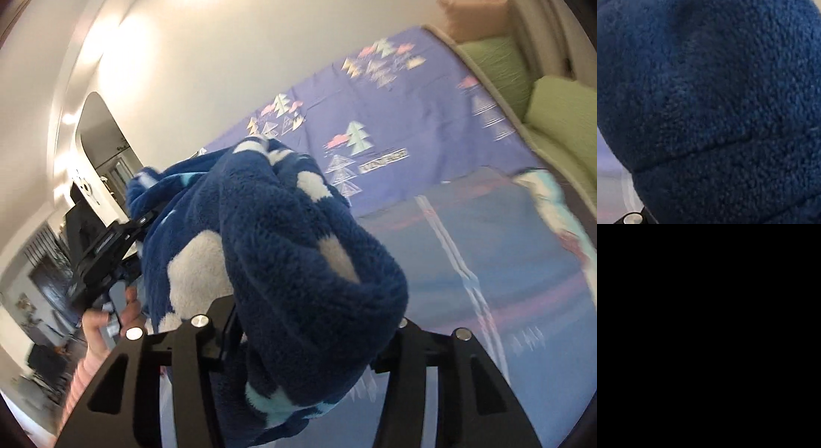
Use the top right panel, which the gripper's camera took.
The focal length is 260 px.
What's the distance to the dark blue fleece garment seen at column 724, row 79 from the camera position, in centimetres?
Approximately 6.2 centimetres.
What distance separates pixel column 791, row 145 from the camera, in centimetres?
Close to 6.3 centimetres.
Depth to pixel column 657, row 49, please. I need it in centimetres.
Roughly 6.6 centimetres from the viewpoint.
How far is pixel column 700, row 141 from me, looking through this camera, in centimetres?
6.3 centimetres from the camera.
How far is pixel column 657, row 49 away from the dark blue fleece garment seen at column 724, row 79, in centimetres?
Roughly 1.9 centimetres.
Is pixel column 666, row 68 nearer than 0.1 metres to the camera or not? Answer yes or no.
Yes.
